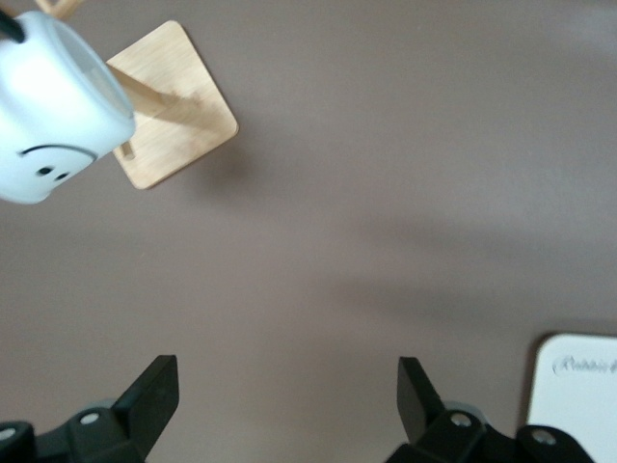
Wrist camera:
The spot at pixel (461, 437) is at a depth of 9.7 centimetres.
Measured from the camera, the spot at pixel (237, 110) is 48.8 centimetres away.
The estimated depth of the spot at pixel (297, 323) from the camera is 52.1 centimetres.
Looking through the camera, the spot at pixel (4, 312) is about 53.1 centimetres away.
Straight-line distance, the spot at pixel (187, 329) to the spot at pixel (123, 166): 23.9 centimetres.
